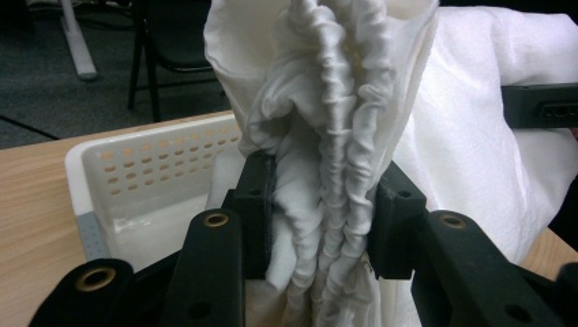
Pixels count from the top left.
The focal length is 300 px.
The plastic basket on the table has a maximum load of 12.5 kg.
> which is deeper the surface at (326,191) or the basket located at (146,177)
basket located at (146,177)
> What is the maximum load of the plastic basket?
The basket's maximum load is 12.5 kg.
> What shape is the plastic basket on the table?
Roughly rectangular
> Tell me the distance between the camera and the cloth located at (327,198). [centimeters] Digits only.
8.3
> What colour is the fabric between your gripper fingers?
The fabric is white.
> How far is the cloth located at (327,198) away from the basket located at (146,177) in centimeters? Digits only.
24.8
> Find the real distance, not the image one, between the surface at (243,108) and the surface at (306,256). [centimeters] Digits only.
5.3
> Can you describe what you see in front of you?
My black gripper fingers are around a bunched piece of fabric with gathered, ruffled edges. Behind it, a perforated plastic basket sits on a wooden table. A chair and a carpeted floor are visible in the background.
